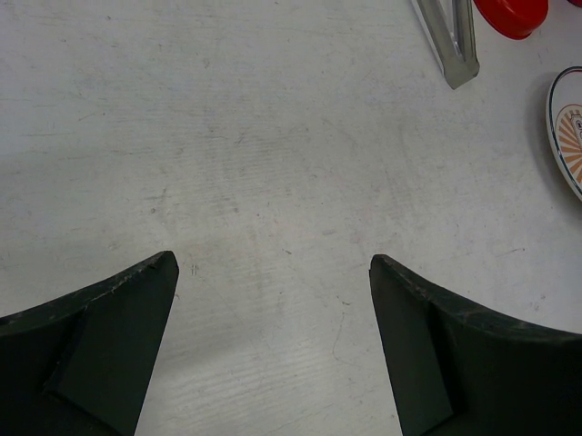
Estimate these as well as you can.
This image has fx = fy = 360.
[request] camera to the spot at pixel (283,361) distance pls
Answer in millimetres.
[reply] ~235 millimetres.
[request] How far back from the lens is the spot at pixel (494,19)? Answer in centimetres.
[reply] ~40.6 centimetres.
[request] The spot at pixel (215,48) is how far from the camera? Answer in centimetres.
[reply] ~26.8 centimetres.
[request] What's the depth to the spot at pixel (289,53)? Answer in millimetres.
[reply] ~293 millimetres.
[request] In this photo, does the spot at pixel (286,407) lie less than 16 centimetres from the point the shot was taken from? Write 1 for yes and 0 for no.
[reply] 0
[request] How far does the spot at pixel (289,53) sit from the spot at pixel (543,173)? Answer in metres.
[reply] ~0.306 metres.
